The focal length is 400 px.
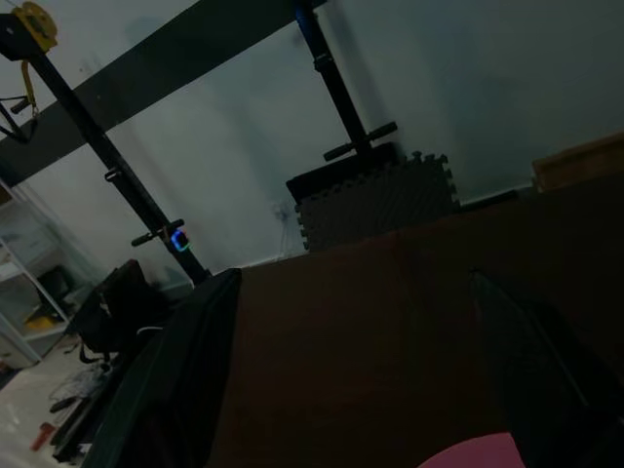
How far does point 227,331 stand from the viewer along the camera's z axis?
0.309ft

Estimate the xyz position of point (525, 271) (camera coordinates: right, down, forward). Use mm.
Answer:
(189, 40, 352)

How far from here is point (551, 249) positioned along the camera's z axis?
0.360 m

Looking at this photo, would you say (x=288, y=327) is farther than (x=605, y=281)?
Yes

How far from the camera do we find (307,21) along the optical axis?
1.012 meters

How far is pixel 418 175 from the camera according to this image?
1.097 meters

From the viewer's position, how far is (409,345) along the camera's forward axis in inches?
13.32

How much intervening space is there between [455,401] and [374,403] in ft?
0.203

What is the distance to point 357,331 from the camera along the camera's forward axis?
1.261 ft

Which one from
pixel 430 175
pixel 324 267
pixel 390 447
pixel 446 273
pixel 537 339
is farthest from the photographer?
pixel 430 175

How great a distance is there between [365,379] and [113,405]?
0.290 meters

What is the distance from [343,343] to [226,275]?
29.7cm

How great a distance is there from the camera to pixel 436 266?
1.341ft

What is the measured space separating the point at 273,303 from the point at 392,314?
168 mm

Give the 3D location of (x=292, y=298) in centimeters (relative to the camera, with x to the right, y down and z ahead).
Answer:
(-2.5, 8.7, 48.0)

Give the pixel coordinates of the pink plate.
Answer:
[467, 452]

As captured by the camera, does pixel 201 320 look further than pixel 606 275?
No

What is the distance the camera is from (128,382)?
7.0 cm
